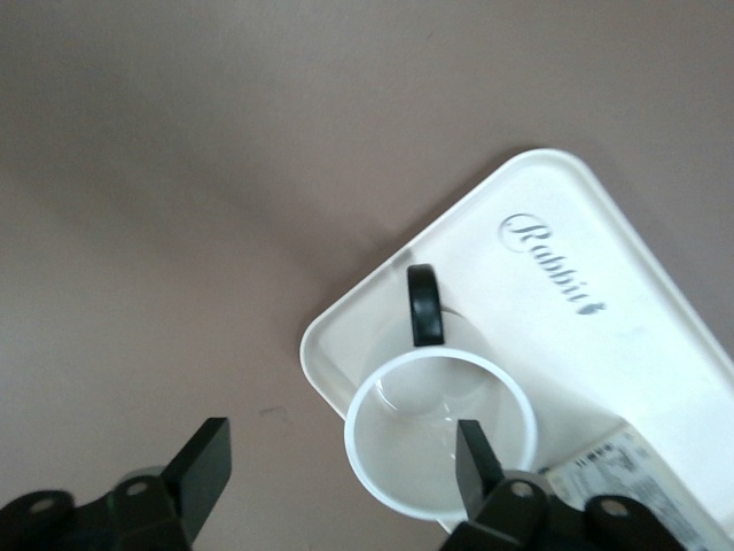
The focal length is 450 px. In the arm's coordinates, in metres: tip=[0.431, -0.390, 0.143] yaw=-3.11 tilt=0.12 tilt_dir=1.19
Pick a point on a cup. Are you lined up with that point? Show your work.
Cup: pixel (419, 389)
Where the gripper would land: (354, 388)
Error right in the image ~ 0.036 m
Error up in the image ~ -0.040 m
Image right, in the arm's axes = (cos(yaw), sin(yaw)) = (cos(-3.11), sin(-3.11)) = (-1.000, -0.032)
Image up, in the arm's axes = (-sin(yaw), cos(yaw)) = (0.032, -1.000)
Move = error right * image right + error up * image up = 0.036 * (-1.000, -0.032) + (-0.040) * (0.032, -1.000) = (-0.037, 0.039) m
Goal = tip + move = (0.431, -0.390) + (-0.037, 0.039) = (0.394, -0.351) m
Length of the move = sqrt((-0.037)**2 + 0.039**2) = 0.054 m
Lined up (within 0.02 m)? 0.054 >= 0.02, so no
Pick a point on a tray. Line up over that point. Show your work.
Tray: pixel (536, 257)
Where the gripper would land: (354, 388)
Error right in the image ~ 0.110 m
Error up in the image ~ 0.050 m
Image right, in the arm's axes = (cos(yaw), sin(yaw)) = (cos(-3.11), sin(-3.11)) = (-1.000, -0.032)
Image up, in the arm's axes = (-sin(yaw), cos(yaw)) = (0.032, -1.000)
Move = error right * image right + error up * image up = 0.110 * (-1.000, -0.032) + 0.050 * (0.032, -1.000) = (-0.108, -0.054) m
Goal = tip + move = (0.431, -0.390) + (-0.108, -0.054) = (0.323, -0.444) m
Length of the move = sqrt((-0.108)**2 + (-0.054)**2) = 0.121 m
Lined up before moving (within 0.02 m)? 0.121 >= 0.02, so no
